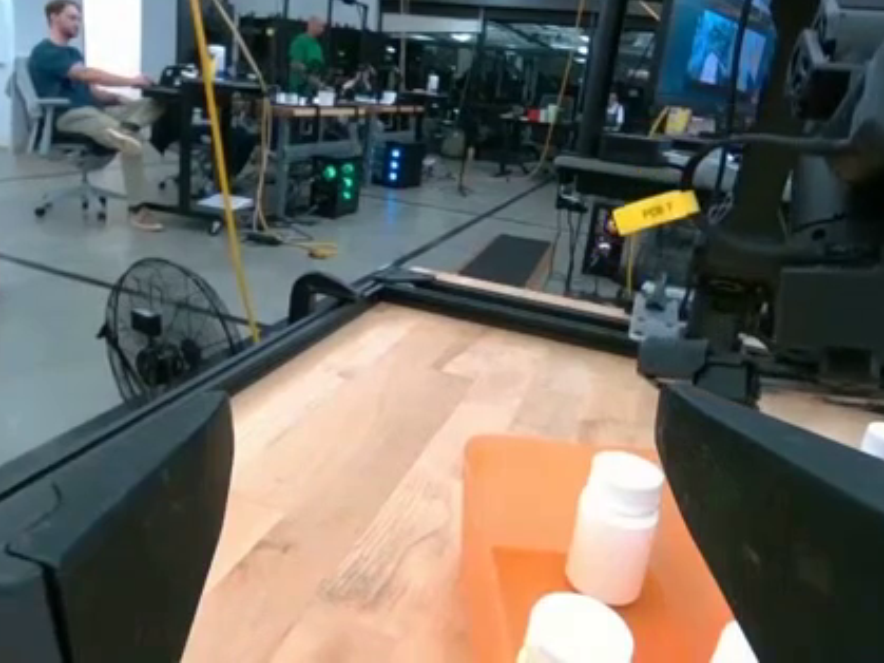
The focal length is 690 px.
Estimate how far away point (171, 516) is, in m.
0.082
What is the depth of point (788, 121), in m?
0.582
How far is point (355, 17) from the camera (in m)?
5.340
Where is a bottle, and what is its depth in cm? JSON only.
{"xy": [621, 495], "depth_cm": 33.9}
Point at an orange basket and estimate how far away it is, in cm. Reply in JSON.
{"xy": [524, 471], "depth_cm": 38.7}
